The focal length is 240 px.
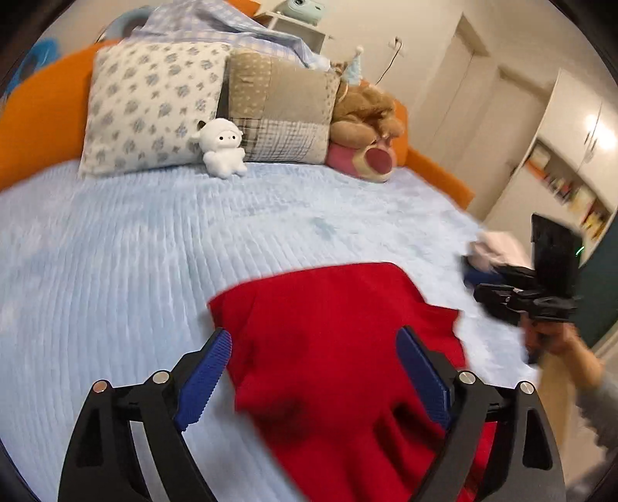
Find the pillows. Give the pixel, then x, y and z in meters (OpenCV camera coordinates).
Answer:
(155, 108), at (-0.365, -0.368, 0.379)

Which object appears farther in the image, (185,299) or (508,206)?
(508,206)

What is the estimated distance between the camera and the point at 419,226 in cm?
69.0

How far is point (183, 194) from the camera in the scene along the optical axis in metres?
0.449

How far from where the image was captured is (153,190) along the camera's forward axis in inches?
16.83

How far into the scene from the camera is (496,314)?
18.79 inches

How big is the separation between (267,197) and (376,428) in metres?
0.503

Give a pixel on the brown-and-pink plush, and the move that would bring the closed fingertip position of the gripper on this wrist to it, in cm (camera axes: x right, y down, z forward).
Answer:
[367,131], offset (20.6, -51.3, 61.6)

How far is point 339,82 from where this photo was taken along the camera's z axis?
651mm

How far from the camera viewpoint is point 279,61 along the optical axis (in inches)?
19.39

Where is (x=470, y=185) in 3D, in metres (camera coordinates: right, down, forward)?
(1.798, -0.890, 2.125)

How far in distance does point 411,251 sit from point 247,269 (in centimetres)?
39.8

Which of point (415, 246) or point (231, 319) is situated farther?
point (415, 246)

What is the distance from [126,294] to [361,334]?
0.317 metres

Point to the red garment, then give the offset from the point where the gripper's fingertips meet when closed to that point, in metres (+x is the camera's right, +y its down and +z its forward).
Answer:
(340, 348), offset (0.029, 0.045, 0.089)

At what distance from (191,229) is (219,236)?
0.057 metres

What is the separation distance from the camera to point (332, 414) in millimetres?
180

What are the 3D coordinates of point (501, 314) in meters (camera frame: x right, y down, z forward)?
(0.507, 0.133, 0.473)

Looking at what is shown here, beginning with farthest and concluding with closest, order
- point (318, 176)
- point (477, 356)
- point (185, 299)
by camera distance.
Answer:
point (318, 176), point (477, 356), point (185, 299)

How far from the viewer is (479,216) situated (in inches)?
82.58

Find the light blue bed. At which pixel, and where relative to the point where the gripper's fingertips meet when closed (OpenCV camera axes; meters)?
(155, 251), offset (-0.252, -0.057, 0.199)

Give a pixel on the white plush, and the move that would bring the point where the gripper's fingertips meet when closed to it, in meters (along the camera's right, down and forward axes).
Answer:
(222, 149), offset (-0.220, -0.327, 0.393)
